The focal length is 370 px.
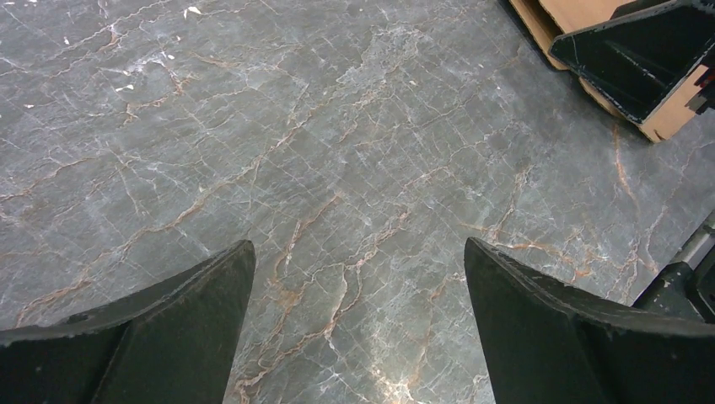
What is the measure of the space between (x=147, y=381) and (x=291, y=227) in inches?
5.25

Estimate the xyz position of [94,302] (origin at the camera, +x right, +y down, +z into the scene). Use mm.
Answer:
(-124, 46, 167)

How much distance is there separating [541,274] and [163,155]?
19.4 centimetres

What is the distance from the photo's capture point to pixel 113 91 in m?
0.20

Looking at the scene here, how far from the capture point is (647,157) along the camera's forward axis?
33.1 centimetres

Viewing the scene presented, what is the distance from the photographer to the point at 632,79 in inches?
8.45

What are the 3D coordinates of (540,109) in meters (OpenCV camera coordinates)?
(0.150, -0.080, 0.309)

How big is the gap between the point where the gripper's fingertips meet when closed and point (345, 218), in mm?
71

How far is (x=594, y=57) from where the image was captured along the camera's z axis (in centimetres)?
22.6

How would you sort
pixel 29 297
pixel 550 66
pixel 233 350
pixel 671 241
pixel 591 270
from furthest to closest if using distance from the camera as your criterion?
pixel 550 66 → pixel 671 241 → pixel 591 270 → pixel 29 297 → pixel 233 350

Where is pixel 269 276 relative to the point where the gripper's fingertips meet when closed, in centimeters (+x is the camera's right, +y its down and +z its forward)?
(-4.8, 2.1, 4.5)

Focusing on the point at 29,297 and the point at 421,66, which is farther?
the point at 421,66

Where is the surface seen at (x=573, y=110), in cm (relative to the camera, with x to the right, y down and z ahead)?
(18.7, -8.3, 32.2)

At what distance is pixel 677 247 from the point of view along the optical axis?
0.987 ft

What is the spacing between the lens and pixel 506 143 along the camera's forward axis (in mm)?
282

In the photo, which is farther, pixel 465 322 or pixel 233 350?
pixel 465 322

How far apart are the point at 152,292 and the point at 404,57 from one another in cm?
24.8

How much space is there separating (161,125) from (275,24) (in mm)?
109

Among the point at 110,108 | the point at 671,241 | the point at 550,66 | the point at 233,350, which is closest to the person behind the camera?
the point at 233,350

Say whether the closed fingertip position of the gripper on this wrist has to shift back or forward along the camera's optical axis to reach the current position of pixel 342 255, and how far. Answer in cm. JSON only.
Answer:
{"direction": "forward", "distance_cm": 6.1}

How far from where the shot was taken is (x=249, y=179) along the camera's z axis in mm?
210

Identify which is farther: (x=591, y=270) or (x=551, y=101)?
(x=551, y=101)

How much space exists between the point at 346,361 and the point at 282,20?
0.23 m

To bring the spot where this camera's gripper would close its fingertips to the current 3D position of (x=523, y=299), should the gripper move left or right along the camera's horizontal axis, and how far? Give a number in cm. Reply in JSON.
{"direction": "right", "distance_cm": 4.3}

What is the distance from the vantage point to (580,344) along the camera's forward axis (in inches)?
2.70

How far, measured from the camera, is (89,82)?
0.20m

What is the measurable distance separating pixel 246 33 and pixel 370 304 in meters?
0.20
